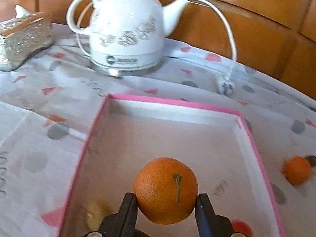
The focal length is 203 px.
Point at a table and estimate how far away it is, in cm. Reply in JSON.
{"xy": [2, 146], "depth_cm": 20.1}
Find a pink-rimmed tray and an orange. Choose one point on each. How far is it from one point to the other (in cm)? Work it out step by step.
Pink-rimmed tray: pixel (257, 162), depth ≈ 21.5 cm
Orange: pixel (165, 190), depth ≈ 10.6 cm
Gap in the image plane ≈ 10.6 cm
Depth gap = 21.5 − 10.6 = 10.9 cm
Straight-line distance = √(gap in the image plane² + depth gap²) = √(10.6² + 10.9²) = 15.2 cm
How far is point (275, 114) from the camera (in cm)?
33.2
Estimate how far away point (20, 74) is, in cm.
32.6
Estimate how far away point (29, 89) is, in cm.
29.3
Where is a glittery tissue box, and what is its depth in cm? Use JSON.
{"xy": [17, 43], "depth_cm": 31.7}
